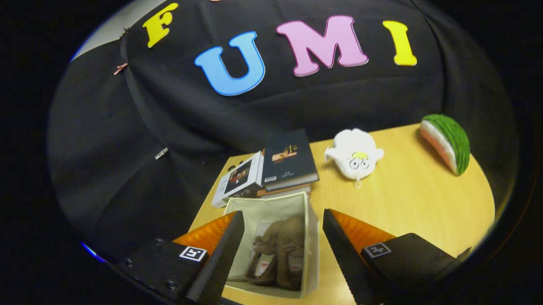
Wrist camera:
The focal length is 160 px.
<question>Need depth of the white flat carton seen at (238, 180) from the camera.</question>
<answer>The white flat carton seen at (238, 180) lies at roughly 57 centimeters from the camera.</answer>
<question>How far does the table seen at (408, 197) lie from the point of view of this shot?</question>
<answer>The camera's distance to the table seen at (408, 197) comes out to 33 centimeters.</answer>
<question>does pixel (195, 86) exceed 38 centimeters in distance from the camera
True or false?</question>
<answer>true</answer>
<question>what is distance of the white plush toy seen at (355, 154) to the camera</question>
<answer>The camera's distance to the white plush toy seen at (355, 154) comes out to 44 centimeters.</answer>
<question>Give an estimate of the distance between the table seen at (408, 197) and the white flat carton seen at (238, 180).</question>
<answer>A straight line from the table seen at (408, 197) to the white flat carton seen at (238, 180) would be 57 centimeters long.</answer>
